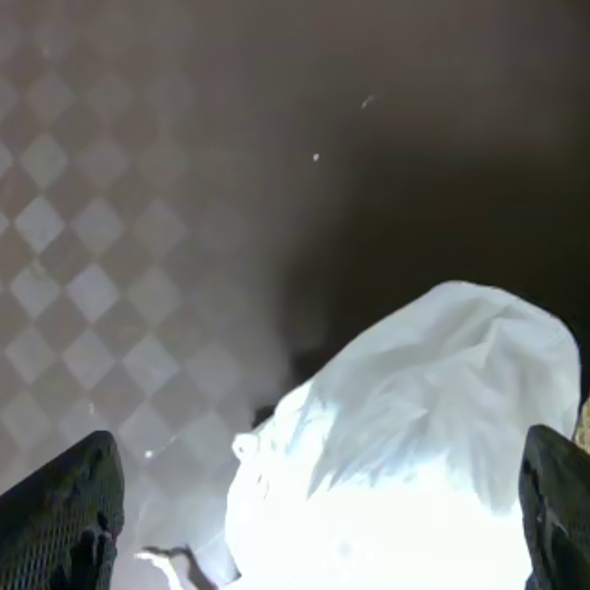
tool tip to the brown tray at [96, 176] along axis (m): 0.083
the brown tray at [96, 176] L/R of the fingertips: left
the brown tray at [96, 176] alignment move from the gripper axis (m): left: 0.058, up: 0.026
